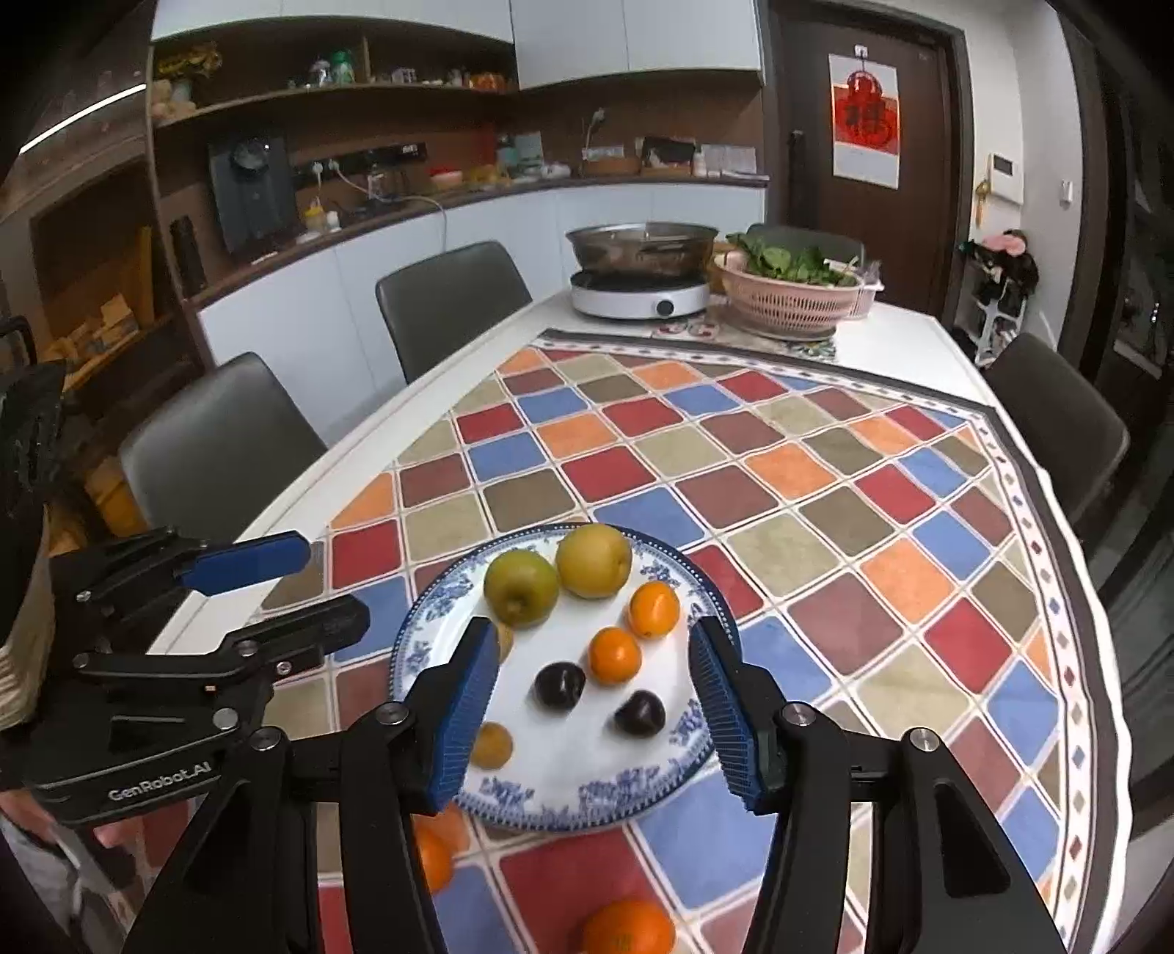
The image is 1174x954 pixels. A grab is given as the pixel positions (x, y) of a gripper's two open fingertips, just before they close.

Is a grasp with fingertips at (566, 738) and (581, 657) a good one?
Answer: No

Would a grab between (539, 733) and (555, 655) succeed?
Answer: Yes

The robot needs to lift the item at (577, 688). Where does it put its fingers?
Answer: [[556, 747], [564, 647]]

